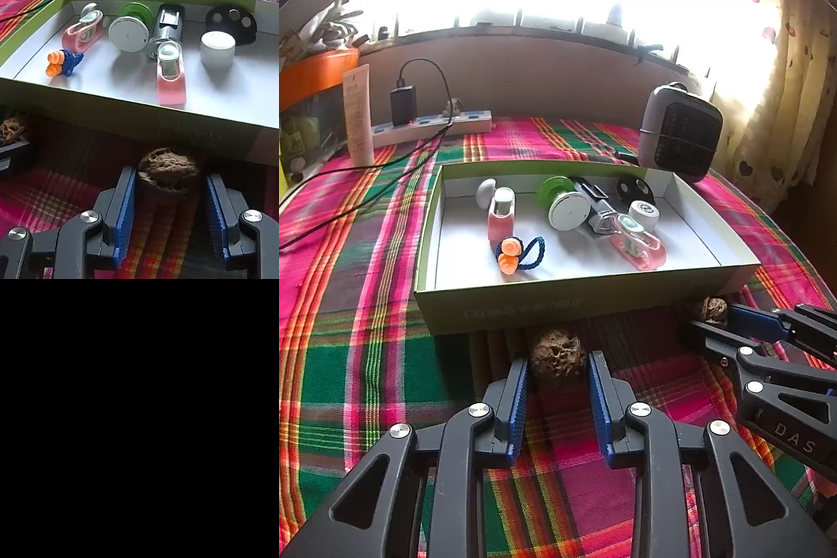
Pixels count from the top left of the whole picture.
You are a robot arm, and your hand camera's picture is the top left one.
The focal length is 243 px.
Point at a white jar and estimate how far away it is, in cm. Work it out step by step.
Location: (217, 48)
Endpoints: (200, 51), (235, 51)
Span in the image = 235 - 200 = 35 px
Actual span ≈ 2.6 cm
Distance = focal length · actual span / span in the image = 243 · 2.6 / 35 = 18.1 cm
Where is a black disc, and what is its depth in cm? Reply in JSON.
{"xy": [231, 22], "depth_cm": 19.8}
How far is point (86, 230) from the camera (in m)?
0.070
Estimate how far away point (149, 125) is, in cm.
12.9
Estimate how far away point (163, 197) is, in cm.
10.6
